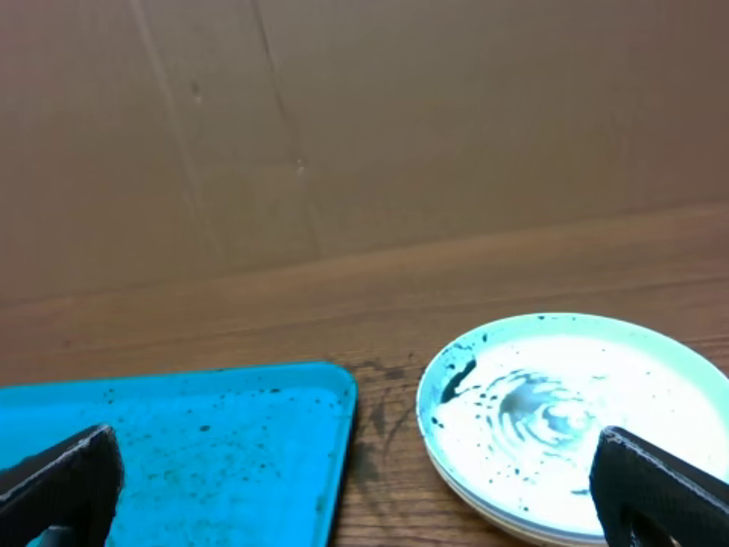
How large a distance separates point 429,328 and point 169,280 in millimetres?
418

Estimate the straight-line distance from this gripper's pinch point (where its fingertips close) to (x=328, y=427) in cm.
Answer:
27.6

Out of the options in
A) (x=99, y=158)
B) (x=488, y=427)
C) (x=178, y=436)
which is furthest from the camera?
(x=99, y=158)

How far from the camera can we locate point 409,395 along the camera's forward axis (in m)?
0.376

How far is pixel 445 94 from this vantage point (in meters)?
0.540

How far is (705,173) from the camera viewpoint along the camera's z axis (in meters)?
0.543

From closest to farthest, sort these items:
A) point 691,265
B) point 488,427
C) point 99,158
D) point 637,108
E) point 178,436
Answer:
point 488,427, point 178,436, point 691,265, point 637,108, point 99,158

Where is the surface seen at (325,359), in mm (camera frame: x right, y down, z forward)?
(-35, 77, 442)

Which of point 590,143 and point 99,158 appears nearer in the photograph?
point 590,143

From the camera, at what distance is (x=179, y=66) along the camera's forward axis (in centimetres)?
56.1

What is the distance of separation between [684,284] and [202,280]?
1.818 feet

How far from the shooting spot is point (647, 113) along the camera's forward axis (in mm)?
522

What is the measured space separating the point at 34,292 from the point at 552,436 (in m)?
0.762

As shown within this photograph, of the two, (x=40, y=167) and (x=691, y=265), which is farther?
(x=40, y=167)

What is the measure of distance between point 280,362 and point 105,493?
368 mm

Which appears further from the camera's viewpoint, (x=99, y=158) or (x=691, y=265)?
(x=99, y=158)

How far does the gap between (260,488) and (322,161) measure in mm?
386

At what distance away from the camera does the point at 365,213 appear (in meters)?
0.615

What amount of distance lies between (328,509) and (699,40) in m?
0.545

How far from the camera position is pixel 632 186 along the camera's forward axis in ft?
1.832

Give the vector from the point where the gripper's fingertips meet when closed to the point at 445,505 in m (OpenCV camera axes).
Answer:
(0.049, 0.100, 0.191)

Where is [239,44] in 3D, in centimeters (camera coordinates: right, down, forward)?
(-14.0, -25.5, 54.3)

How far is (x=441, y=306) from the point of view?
1.578 feet

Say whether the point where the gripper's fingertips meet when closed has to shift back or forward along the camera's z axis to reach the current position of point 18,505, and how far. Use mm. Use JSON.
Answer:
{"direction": "back", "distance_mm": 29}

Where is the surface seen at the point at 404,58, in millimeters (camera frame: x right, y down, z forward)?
(43, -231, 529)

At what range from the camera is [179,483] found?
33.8cm

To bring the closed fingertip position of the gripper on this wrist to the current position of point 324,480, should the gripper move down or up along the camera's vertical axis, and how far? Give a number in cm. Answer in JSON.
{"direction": "down", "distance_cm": 9.8}
